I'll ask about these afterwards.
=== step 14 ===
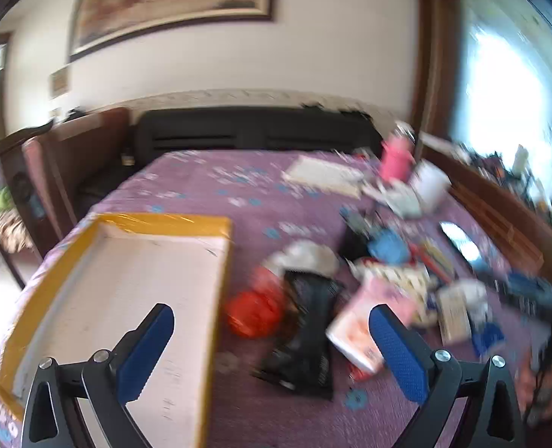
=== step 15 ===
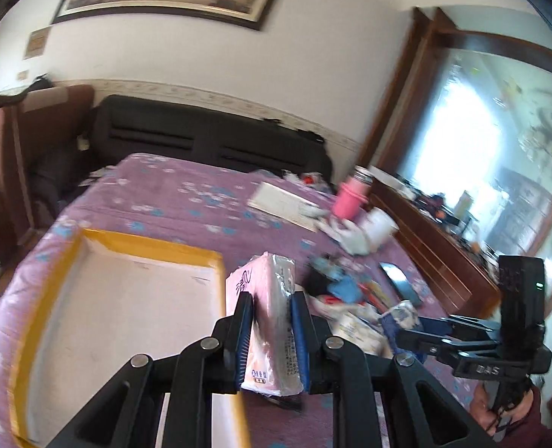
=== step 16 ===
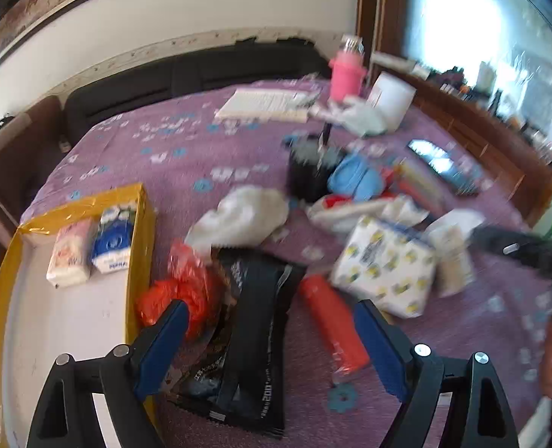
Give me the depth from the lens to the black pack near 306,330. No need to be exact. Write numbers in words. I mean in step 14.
Eighteen centimetres

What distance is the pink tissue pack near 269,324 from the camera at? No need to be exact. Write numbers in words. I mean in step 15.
Ten centimetres

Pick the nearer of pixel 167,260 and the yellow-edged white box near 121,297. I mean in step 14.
The yellow-edged white box near 121,297

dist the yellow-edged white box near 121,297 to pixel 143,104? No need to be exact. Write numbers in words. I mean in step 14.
One hundred eighty-five centimetres

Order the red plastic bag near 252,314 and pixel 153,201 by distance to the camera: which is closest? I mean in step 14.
The red plastic bag near 252,314

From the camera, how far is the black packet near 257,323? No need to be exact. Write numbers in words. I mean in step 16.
Thirteen centimetres

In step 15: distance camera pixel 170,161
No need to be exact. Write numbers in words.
Sixty-seven centimetres

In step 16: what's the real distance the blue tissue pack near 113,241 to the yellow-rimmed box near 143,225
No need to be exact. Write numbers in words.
Three centimetres

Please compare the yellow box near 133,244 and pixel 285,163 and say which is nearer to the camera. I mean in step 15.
The yellow box near 133,244

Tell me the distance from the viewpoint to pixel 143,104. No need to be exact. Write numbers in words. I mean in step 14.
One hundred forty-seven centimetres

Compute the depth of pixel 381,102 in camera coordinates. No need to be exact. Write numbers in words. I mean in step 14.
One hundred fifty-seven centimetres

